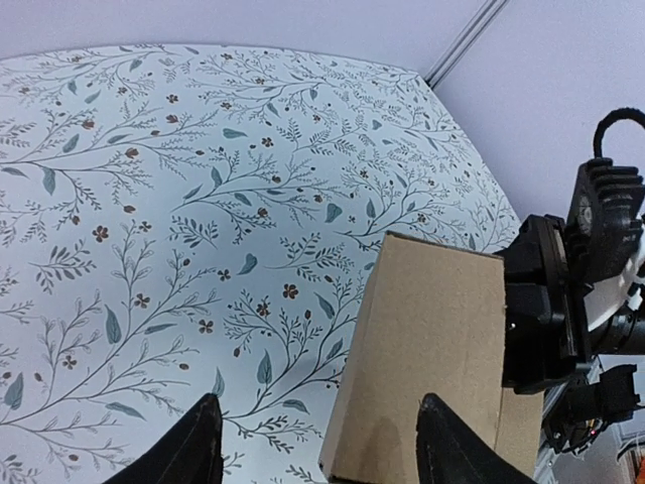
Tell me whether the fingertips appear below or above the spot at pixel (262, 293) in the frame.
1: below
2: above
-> 1
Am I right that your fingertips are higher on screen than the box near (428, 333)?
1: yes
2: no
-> 2
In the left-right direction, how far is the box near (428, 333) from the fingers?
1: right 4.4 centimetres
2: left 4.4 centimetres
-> 1
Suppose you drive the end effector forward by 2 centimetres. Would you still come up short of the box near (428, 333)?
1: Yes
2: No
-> 1
